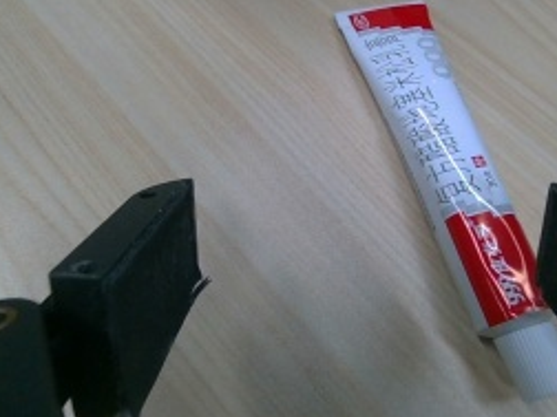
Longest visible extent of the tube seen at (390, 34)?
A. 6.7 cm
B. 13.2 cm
B. 13.2 cm
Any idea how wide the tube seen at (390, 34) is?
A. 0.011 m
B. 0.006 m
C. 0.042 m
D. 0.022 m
D. 0.022 m
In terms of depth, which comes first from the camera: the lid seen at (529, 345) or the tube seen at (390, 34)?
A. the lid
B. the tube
A. the lid
